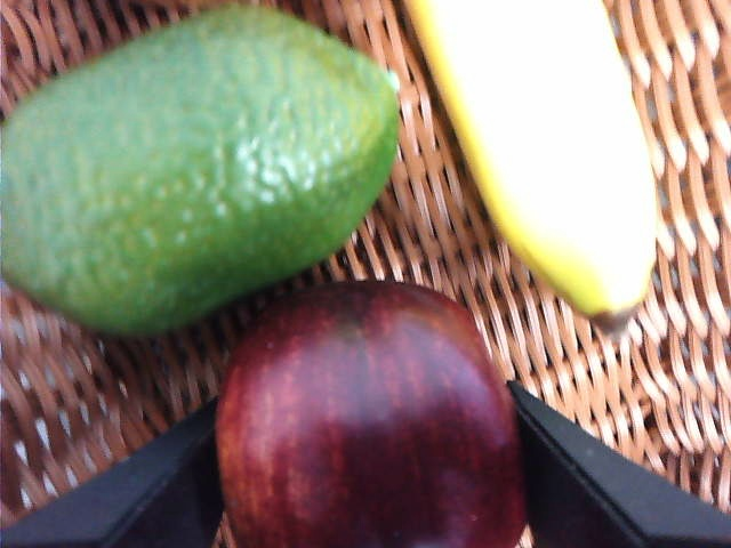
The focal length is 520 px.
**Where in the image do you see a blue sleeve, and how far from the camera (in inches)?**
The camera can't see the blue sleeve from here.

